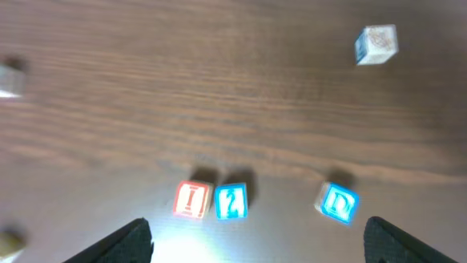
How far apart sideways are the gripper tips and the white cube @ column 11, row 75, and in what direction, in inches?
11.0 inches to the left or so.
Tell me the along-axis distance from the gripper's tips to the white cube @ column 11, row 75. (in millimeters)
Approx. 227 millimeters.
